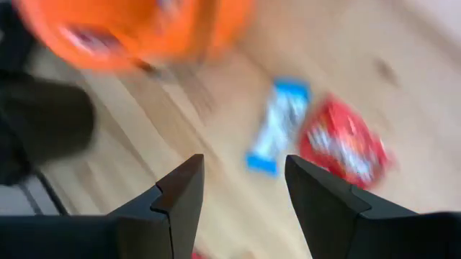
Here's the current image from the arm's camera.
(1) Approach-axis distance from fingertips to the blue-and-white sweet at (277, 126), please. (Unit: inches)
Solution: 4.3 in
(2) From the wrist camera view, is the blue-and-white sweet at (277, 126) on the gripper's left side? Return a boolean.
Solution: False
